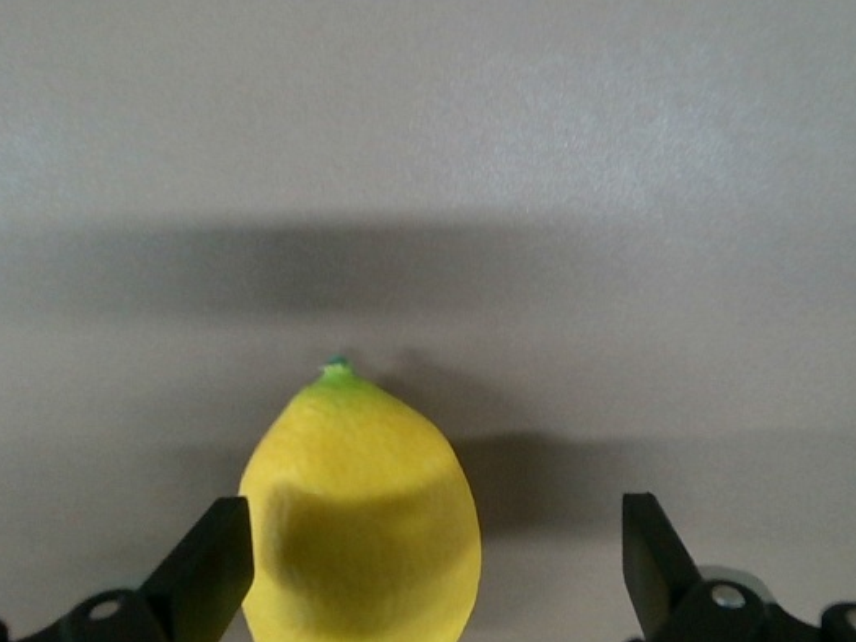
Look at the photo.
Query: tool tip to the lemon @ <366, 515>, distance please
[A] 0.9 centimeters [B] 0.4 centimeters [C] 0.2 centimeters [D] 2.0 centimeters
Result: D
